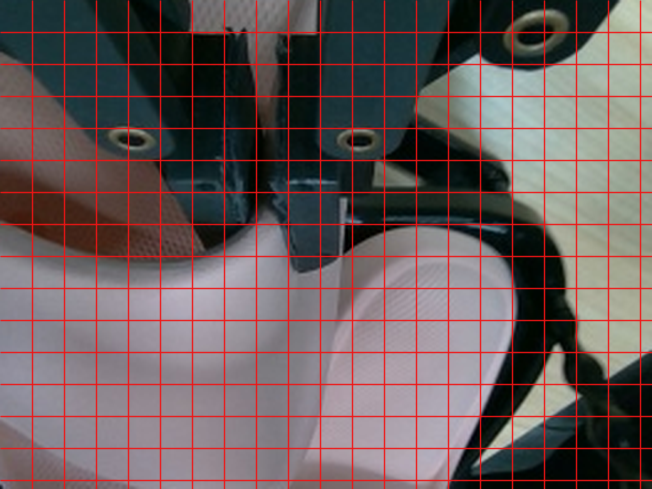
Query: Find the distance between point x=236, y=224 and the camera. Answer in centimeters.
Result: 8.8 centimeters
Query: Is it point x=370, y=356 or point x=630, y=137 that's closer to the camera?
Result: point x=370, y=356
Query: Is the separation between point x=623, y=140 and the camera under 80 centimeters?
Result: yep
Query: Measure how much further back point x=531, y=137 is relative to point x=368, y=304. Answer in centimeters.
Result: 12.9 centimeters
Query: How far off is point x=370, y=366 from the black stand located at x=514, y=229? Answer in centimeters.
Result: 8.2 centimeters
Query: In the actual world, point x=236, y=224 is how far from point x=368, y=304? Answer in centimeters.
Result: 10.8 centimeters
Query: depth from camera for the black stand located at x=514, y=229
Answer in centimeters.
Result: 22.0 centimeters
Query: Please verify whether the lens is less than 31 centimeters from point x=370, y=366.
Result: yep
